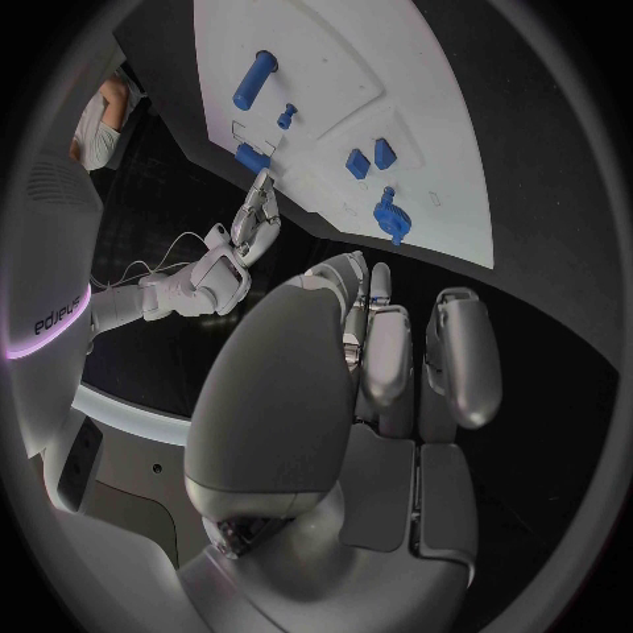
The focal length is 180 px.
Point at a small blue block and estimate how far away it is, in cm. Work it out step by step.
Location: (356, 164)
Edge pixels: (349, 155), (366, 174)
Apparent size = √((366 - 349)² + (174 - 155)²) = 25 px
Real size ≈ 2.4 cm
Distance = focal length · real size / apparent size = 180 · 2.4 / 25 = 17.3 cm
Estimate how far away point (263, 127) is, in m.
0.175
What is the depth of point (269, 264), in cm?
89.1
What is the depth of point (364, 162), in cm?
16.3
